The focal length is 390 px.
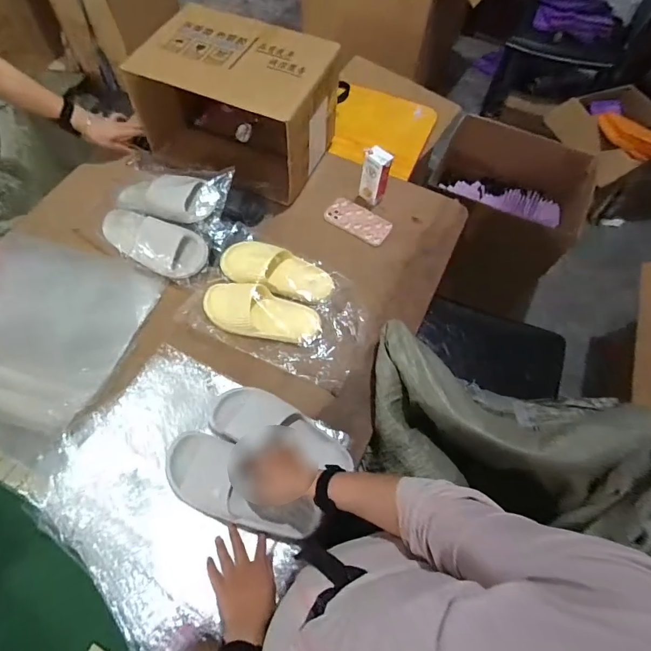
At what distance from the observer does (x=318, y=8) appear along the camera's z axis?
5.700 feet

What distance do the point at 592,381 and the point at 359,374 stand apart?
100.8 centimetres

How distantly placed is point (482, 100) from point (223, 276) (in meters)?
1.58

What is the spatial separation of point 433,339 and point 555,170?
0.73 meters

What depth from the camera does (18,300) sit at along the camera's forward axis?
33.93 inches

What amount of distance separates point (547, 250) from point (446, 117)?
599 millimetres

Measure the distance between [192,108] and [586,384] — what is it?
151.6 centimetres

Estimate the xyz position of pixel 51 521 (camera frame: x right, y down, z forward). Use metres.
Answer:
(-0.438, 0.313, 0.630)

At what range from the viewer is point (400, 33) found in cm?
164.9

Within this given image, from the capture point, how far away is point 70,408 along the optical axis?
71.4 cm

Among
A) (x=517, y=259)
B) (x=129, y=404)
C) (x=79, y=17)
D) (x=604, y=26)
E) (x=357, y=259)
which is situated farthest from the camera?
(x=79, y=17)

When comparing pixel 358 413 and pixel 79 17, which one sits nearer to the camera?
pixel 358 413

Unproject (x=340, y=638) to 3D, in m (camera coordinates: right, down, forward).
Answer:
(0.011, 0.224, 0.282)

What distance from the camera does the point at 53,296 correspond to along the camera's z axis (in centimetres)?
88.6

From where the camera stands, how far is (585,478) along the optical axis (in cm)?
75.8

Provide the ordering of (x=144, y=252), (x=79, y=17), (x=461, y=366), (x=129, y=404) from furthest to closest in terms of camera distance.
(x=79, y=17), (x=461, y=366), (x=144, y=252), (x=129, y=404)

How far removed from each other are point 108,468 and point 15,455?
0.18 m

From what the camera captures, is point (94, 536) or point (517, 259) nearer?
point (94, 536)

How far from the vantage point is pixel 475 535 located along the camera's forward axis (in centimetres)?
33.8

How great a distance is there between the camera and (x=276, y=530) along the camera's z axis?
2.097ft

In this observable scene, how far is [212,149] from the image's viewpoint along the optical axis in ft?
3.43

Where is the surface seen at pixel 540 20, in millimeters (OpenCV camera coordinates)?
(769, -1092, 1412)

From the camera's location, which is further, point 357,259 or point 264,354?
point 357,259
